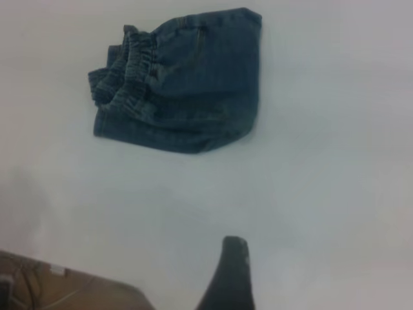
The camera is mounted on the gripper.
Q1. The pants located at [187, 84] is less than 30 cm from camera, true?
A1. no

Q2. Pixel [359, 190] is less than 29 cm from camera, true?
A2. no

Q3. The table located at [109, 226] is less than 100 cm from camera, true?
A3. yes

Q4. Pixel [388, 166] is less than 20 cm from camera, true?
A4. no

